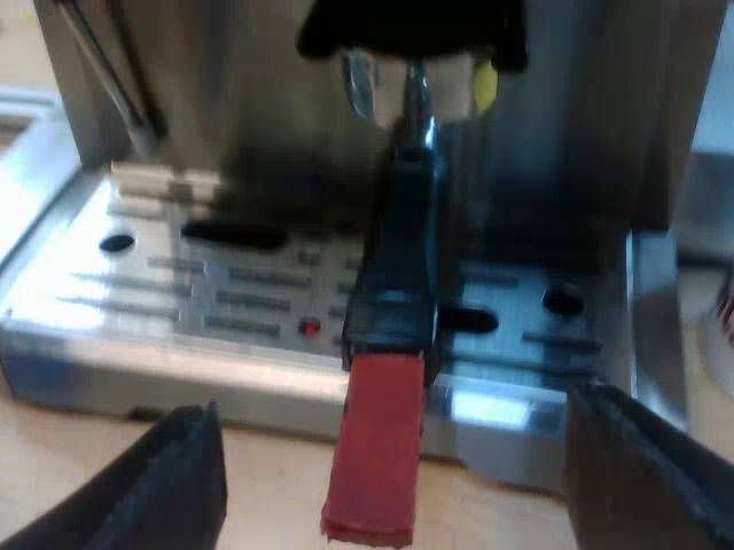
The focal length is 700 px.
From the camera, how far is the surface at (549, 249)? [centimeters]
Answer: approx. 35.4cm
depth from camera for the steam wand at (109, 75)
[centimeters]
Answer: approx. 35.1cm
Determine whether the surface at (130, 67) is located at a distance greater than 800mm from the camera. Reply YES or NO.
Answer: NO
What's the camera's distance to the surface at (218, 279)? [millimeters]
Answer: approx. 351mm
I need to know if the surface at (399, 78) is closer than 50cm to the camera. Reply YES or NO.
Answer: YES
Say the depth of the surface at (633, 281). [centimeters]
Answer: approx. 33.9cm
